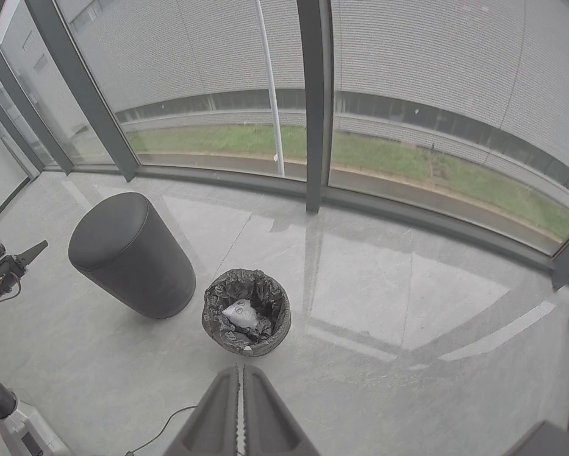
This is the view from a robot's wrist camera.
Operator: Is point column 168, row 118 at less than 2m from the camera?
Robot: yes
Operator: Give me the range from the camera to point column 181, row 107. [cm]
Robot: Close to 104cm.
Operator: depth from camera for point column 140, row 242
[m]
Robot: Roughly 0.52m from the viewpoint.
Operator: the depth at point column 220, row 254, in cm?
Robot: It's roughly 100cm from the lens.
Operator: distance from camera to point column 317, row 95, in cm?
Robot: That's 72cm.
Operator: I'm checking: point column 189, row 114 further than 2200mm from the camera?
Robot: no
